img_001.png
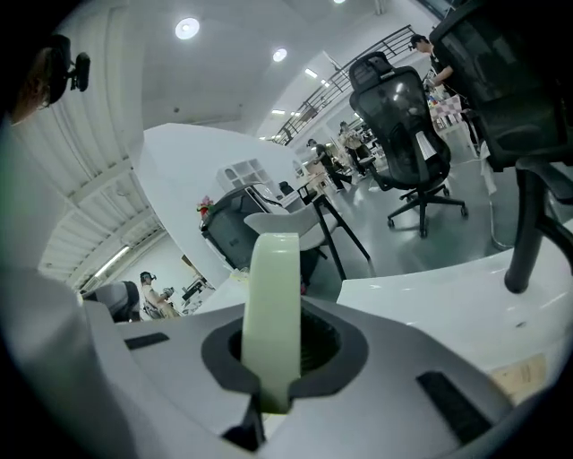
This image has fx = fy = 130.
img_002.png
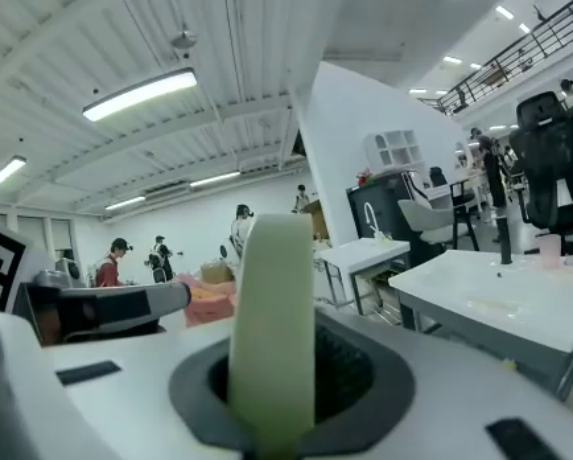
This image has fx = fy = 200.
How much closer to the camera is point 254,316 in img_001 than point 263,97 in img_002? 2.36 m
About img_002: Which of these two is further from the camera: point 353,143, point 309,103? Point 353,143
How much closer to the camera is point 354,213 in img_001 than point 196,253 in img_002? 2.91 m
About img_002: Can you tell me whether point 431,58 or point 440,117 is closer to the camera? Point 440,117
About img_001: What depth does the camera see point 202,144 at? 2.25 m
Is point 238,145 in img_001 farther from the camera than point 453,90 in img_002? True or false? False
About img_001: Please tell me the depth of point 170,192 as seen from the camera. 1.10 m
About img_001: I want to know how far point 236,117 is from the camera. 5.22 m
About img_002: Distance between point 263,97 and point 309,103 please 0.78 m
